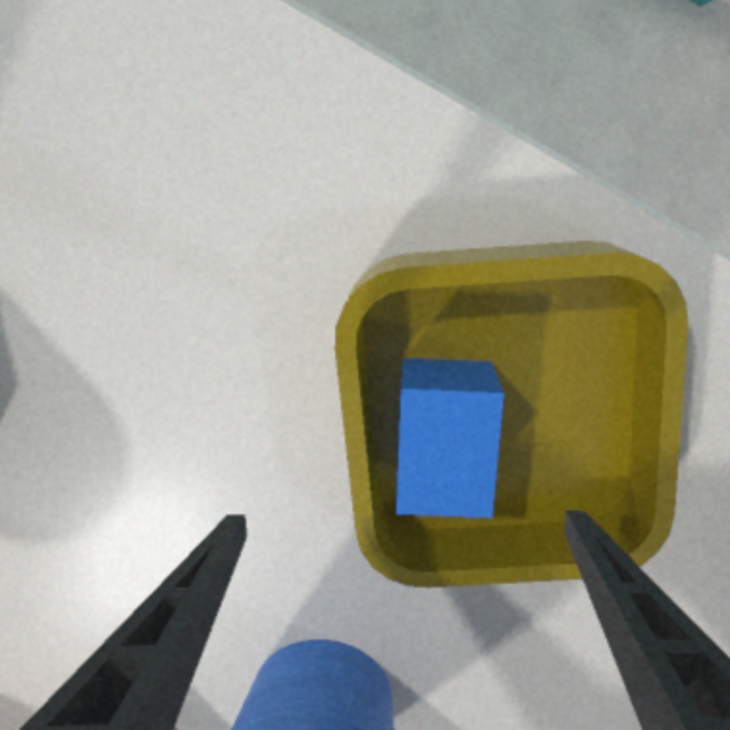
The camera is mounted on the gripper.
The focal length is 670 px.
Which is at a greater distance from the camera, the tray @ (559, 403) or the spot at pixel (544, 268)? The tray @ (559, 403).
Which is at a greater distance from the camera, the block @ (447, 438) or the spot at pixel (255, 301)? The spot at pixel (255, 301).
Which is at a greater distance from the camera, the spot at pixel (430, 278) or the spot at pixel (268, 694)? The spot at pixel (268, 694).
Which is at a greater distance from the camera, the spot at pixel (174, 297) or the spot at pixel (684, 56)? The spot at pixel (684, 56).
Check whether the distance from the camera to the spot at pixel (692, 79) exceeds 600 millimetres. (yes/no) Yes.
